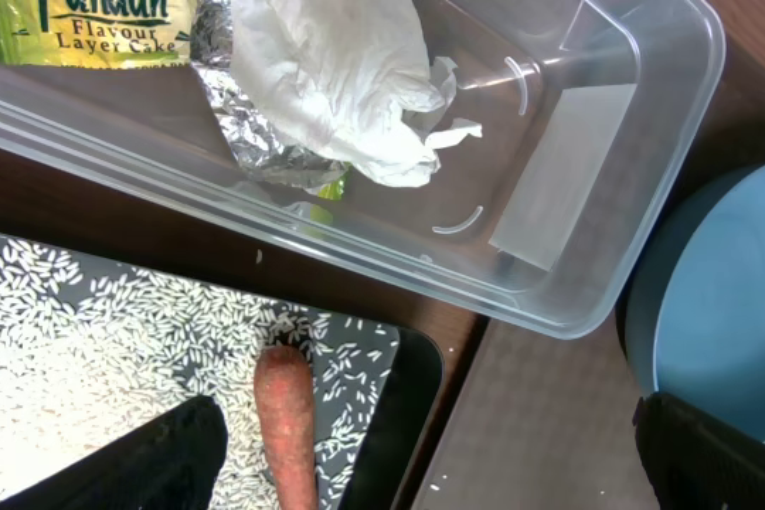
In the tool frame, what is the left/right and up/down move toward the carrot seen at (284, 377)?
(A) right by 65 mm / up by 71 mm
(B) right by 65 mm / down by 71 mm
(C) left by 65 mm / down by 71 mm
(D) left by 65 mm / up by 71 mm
C
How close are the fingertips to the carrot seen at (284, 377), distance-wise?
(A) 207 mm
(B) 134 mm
B
